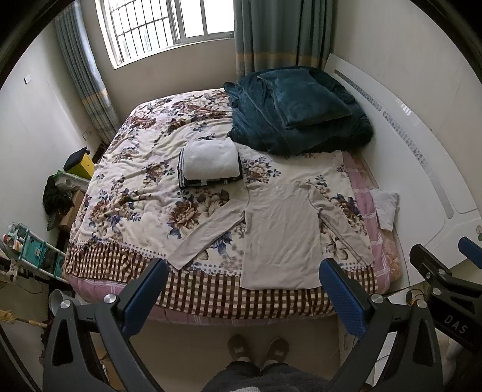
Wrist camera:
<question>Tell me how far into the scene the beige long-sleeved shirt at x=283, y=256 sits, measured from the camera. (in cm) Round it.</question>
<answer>The camera is 75 centimeters from the beige long-sleeved shirt at x=283, y=256.</answer>
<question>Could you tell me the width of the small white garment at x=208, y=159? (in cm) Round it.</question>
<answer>Looks like 27 centimeters.</answer>
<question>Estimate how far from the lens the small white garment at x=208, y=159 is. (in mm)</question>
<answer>853 millimeters from the camera.</answer>
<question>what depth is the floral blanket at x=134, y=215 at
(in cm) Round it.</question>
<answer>87 centimeters, roughly.</answer>
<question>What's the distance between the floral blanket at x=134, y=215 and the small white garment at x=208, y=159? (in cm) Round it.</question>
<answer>About 50 centimeters, straight-line.</answer>
